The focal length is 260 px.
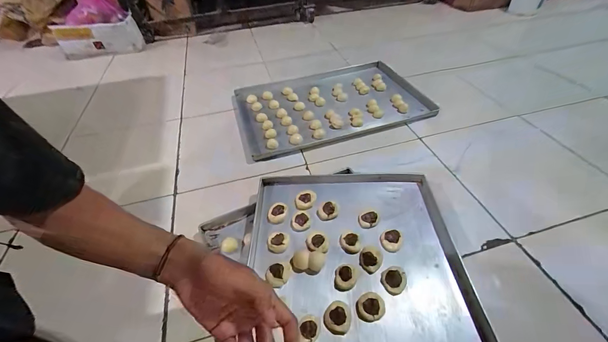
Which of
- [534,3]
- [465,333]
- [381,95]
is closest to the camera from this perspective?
[465,333]

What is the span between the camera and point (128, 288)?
55.1cm

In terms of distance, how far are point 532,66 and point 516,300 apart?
1082 millimetres

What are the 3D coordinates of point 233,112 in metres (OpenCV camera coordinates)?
(-0.281, -0.233, 1.058)

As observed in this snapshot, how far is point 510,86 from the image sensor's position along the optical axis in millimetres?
1272

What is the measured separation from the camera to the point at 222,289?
0.291 m

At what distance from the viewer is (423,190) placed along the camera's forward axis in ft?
2.318

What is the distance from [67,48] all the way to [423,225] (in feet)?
6.493

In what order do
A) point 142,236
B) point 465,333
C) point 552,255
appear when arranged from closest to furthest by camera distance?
point 142,236
point 465,333
point 552,255

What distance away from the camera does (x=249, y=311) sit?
0.291m

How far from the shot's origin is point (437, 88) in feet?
4.279

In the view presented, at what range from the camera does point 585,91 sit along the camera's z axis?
3.988 ft

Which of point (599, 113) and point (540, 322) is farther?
point (599, 113)

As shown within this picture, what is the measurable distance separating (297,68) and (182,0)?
0.798 m

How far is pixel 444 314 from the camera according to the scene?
19.46 inches

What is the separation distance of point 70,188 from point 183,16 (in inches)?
63.03

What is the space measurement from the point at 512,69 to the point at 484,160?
64.9 centimetres

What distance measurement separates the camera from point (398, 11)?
5.698 ft

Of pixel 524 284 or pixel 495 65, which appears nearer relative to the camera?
pixel 524 284

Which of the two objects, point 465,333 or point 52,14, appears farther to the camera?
point 52,14

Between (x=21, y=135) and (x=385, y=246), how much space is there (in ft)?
2.010

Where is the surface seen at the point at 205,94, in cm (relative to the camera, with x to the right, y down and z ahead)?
(-64.1, -49.7, 171.4)

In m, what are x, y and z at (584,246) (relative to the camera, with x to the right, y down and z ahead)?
(0.725, 0.195, 0.682)
